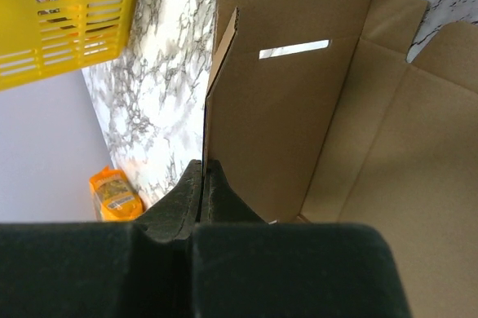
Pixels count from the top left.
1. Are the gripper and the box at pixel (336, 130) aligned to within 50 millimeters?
no
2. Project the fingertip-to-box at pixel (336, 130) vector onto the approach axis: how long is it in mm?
Along the tool axis, the box at pixel (336, 130) sits beyond the tool tip by 32 millimeters.
